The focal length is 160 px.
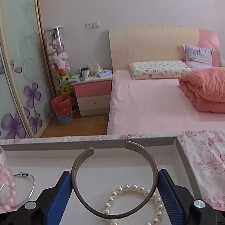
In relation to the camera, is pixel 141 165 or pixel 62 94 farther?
pixel 62 94

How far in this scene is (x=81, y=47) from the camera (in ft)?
6.46

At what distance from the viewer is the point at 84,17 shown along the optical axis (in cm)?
179.5

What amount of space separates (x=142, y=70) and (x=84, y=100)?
2.550 ft

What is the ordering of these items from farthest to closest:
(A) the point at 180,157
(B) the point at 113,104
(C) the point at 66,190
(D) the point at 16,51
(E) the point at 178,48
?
(E) the point at 178,48
(D) the point at 16,51
(B) the point at 113,104
(A) the point at 180,157
(C) the point at 66,190

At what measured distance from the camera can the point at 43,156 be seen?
25.3 centimetres

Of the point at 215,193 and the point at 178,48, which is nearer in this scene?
the point at 215,193

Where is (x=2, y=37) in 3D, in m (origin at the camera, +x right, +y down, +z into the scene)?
(-0.990, -0.712, 1.088)

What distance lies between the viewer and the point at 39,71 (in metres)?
1.86

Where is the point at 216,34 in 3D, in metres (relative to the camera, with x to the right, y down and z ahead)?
(1.404, -1.135, 1.700)

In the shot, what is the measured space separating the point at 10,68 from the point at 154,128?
53.15 inches

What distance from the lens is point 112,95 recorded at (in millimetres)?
1399

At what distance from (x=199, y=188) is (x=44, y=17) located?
236.9 cm

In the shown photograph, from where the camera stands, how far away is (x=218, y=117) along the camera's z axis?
866 millimetres

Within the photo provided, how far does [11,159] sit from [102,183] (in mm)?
193

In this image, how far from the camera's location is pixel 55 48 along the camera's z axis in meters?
1.79

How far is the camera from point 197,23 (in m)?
1.71

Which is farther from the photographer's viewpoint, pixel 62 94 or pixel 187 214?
pixel 62 94

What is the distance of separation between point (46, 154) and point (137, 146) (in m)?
0.19

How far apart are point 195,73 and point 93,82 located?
112.8cm

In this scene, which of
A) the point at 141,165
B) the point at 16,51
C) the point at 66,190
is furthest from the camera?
the point at 16,51

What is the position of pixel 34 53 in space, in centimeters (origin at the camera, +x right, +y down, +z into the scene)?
(-94.3, -74.5, 171.4)

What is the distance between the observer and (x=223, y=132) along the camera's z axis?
0.27 m
